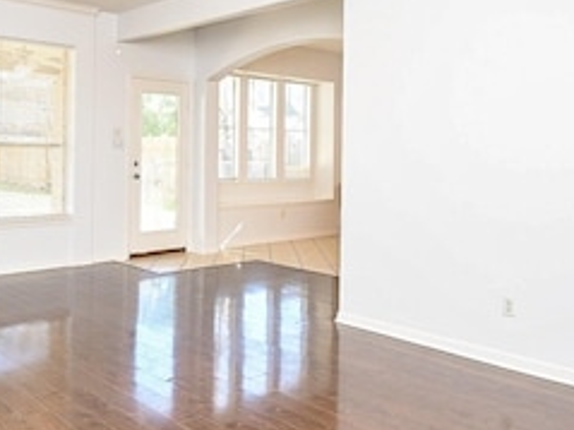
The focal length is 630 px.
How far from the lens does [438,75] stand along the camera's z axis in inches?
168

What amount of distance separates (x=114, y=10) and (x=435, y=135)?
3940 millimetres

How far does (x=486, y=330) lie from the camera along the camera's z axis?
4.17 m

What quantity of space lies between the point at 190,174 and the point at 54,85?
2039mm

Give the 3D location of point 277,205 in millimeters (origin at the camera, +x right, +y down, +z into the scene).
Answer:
(-188, -165, 8703)

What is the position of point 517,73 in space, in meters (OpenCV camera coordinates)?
(1.33, -0.86, 3.93)

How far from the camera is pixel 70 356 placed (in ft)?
12.4

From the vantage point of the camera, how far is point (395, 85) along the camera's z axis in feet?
14.7

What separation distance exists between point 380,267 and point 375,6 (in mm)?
1849

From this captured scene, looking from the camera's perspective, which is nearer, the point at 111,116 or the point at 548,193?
the point at 548,193

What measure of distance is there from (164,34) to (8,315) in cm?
364

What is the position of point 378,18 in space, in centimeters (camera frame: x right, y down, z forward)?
(62, -141, 451)

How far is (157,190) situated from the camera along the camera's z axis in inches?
292

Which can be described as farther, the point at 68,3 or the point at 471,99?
the point at 68,3

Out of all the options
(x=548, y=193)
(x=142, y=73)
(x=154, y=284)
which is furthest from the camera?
(x=142, y=73)

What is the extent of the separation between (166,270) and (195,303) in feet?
4.67

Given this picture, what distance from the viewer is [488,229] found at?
4122 millimetres

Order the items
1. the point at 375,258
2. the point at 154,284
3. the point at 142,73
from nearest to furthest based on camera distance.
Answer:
1. the point at 375,258
2. the point at 154,284
3. the point at 142,73

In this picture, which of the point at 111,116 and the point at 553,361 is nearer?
the point at 553,361

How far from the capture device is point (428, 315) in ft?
14.5

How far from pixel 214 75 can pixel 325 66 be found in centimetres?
237

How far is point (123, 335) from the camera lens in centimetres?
425

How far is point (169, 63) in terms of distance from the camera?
23.7 feet
